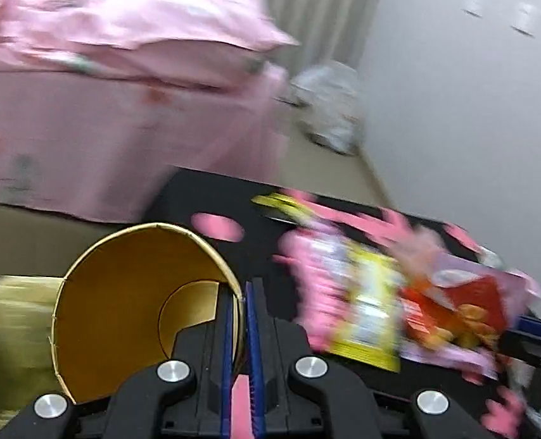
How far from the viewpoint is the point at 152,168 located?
1.902ft

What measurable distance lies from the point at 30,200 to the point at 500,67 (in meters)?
1.277

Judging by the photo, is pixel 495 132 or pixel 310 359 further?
pixel 495 132

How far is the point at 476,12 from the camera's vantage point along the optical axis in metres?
1.087

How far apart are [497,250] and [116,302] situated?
1.066 meters

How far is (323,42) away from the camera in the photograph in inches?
85.39

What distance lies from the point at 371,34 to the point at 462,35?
0.918 metres

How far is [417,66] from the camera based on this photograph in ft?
4.897

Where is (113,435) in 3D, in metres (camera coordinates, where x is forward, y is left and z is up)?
(0.058, 0.027, -0.039)

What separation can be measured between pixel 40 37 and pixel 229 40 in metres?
0.301

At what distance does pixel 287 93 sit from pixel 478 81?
1416 mm

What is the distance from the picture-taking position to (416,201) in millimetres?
1409

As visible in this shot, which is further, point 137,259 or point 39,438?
point 137,259

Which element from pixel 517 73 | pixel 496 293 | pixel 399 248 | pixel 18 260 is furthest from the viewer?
pixel 517 73

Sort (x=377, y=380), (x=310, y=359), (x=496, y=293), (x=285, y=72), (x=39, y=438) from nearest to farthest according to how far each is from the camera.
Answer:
(x=39, y=438)
(x=310, y=359)
(x=377, y=380)
(x=496, y=293)
(x=285, y=72)

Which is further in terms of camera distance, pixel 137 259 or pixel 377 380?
pixel 377 380

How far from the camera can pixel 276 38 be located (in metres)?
0.450

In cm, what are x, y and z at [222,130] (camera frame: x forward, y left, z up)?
(55.8, 7.0, 13.0)

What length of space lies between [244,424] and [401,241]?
0.854ft

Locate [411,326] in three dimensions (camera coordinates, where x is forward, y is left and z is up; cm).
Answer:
(34.3, -13.4, -10.2)

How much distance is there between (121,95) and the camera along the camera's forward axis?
50.8 cm

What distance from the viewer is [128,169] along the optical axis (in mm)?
577

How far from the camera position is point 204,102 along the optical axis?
0.531 metres
